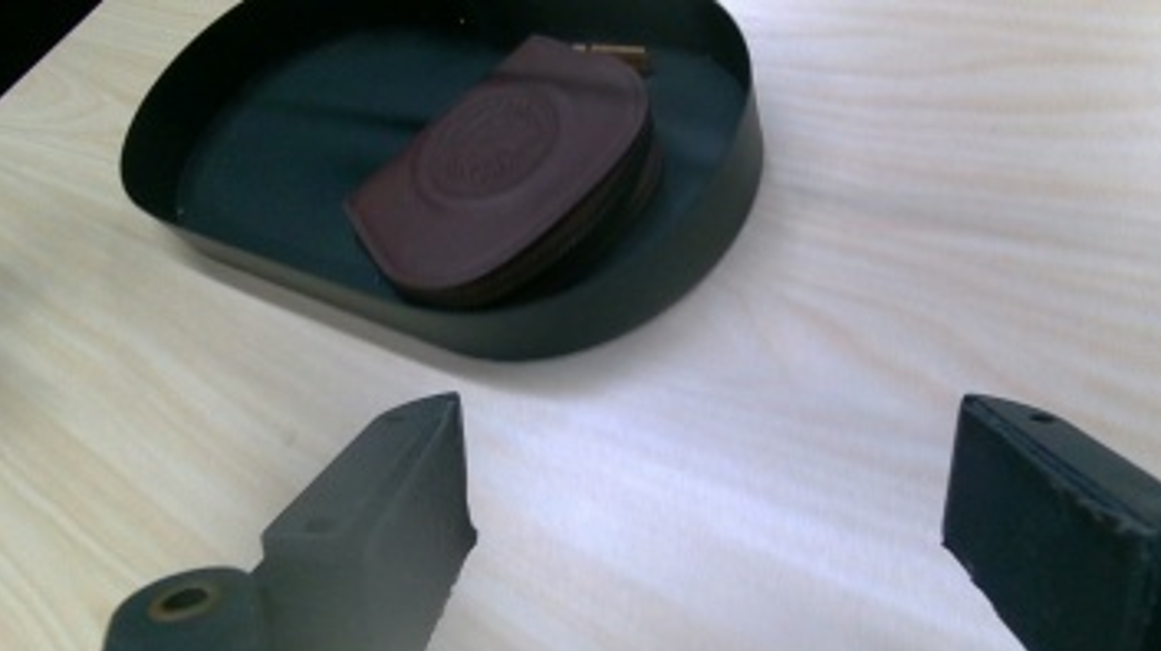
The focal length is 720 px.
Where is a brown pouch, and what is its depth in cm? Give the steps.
Pixel: (508, 166)
Edge pixels: (393, 281), (632, 70)
Size in the image = √((632 - 393)² + (281 - 70)²) = 319 px
True size ≈ 10.6 cm
Depth = focal length · true size / size in the image = 720 · 10.6 / 319 = 23.9 cm
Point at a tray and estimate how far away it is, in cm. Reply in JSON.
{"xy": [639, 313], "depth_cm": 22.2}
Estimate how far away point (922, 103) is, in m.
0.235
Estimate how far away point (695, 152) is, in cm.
25.0
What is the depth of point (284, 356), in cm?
26.5
